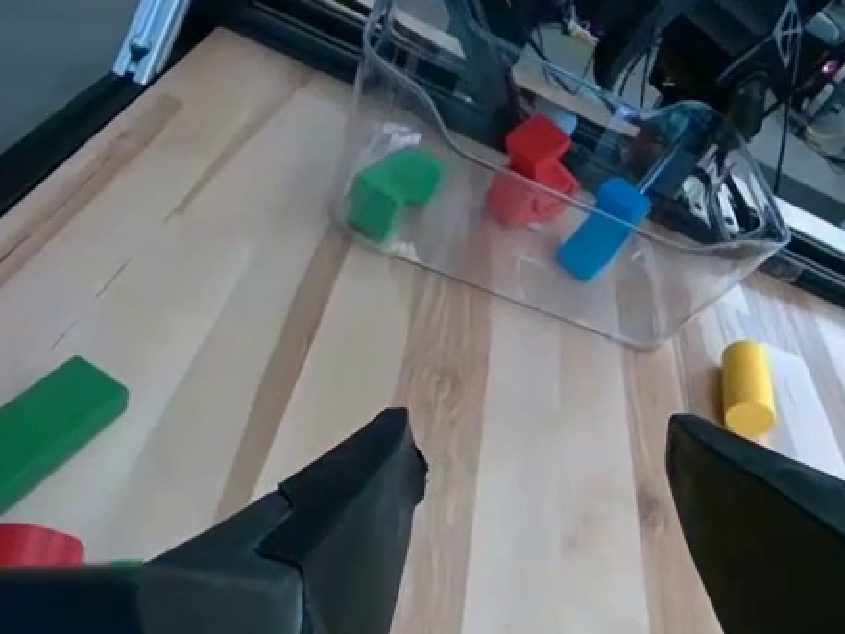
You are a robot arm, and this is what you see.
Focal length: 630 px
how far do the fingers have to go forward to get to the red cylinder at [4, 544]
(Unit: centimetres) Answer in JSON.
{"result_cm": 4.2}
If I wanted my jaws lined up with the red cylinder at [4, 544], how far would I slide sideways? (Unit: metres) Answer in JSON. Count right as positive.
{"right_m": -0.144}
